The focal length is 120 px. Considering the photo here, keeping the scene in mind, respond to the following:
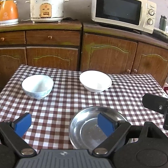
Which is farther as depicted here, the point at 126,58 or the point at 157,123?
the point at 126,58

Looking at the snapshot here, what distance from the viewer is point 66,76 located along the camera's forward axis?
2.176 feet

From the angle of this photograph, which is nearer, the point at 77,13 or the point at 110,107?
the point at 110,107

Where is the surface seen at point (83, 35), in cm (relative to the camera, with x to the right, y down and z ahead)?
(0.3, -30.7, 74.7)

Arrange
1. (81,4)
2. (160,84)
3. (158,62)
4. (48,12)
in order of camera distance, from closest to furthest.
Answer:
(48,12) → (158,62) → (160,84) → (81,4)

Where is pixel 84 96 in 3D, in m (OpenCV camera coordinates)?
(0.004, 0.056, 0.546)

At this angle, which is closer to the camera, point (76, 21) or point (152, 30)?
point (152, 30)

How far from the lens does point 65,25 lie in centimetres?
71.4

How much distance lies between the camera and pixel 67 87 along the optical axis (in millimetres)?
580

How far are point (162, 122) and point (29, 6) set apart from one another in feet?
4.65

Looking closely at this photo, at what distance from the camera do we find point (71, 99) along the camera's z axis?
0.52 metres

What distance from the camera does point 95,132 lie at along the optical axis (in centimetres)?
39.4

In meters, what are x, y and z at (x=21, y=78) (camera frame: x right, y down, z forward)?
(-0.319, -0.029, 0.585)

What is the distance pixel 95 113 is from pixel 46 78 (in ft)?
0.82

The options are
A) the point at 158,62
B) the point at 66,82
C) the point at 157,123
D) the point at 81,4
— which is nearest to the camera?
the point at 157,123

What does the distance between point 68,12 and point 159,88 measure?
1023mm

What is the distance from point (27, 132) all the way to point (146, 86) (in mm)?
661

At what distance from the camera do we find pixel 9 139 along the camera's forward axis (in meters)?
0.06

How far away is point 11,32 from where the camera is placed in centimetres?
69.8

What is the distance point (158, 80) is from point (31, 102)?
968 mm

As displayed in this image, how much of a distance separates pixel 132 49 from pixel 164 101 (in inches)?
29.87

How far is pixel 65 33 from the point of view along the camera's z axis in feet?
2.43

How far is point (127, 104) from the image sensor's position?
1.764ft
